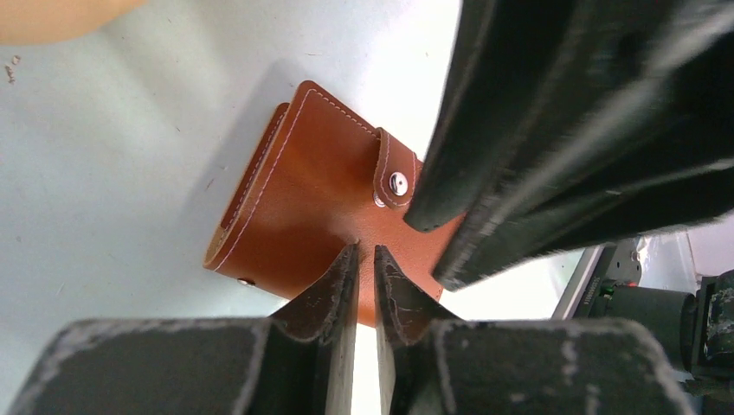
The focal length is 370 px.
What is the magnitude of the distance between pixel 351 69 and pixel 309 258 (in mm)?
96

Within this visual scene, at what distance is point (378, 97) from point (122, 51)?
0.361 ft

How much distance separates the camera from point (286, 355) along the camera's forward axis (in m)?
0.042

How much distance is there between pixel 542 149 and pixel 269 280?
0.100m

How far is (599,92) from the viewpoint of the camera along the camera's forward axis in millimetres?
65

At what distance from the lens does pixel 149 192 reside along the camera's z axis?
0.411 feet

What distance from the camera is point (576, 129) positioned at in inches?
2.77

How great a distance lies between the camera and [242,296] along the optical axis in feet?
0.470

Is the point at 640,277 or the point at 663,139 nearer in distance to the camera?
the point at 663,139

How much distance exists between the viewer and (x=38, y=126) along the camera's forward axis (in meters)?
0.108

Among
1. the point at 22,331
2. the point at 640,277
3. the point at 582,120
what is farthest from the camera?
the point at 640,277

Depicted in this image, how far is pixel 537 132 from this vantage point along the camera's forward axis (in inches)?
3.13

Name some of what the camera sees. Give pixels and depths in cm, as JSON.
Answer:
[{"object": "holder", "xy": [302, 199], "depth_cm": 13.7}]

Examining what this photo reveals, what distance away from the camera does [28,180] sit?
0.107 m

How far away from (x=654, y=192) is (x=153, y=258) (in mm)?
154

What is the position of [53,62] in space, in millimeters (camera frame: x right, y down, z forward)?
(-95, -44, 111)

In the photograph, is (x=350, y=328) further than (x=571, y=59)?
Yes

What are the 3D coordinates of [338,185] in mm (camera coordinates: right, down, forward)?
(-12, -9, 146)
